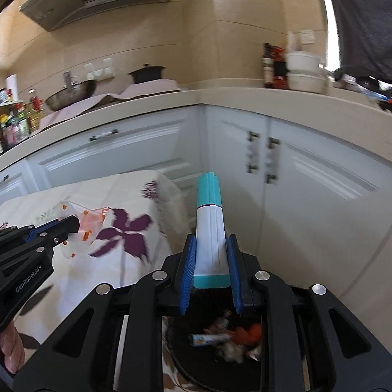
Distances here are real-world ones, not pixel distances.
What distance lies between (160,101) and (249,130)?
1.193ft

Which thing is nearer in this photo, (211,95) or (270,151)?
(270,151)

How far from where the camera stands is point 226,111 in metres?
0.56

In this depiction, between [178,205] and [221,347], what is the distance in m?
0.41

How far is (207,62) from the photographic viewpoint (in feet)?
2.50

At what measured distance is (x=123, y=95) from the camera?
632 millimetres

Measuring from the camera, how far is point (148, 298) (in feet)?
0.21

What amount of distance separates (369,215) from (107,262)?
40.5 centimetres

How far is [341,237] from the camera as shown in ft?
0.89

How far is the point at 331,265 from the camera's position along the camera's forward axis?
303 millimetres

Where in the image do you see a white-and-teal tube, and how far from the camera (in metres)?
(210, 229), 0.126 metres

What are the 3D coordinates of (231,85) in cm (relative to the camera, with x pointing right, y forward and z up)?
(15.5, 74.1, 50.9)

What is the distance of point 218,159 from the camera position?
0.74m

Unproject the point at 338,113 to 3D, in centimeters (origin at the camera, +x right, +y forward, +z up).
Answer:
(20.2, 18.9, 12.0)

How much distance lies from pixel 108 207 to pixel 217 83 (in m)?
0.72

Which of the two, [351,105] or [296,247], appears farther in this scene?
[296,247]

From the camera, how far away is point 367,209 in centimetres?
20.6

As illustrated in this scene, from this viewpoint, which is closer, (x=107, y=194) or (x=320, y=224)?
(x=320, y=224)

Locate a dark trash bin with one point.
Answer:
(181, 362)
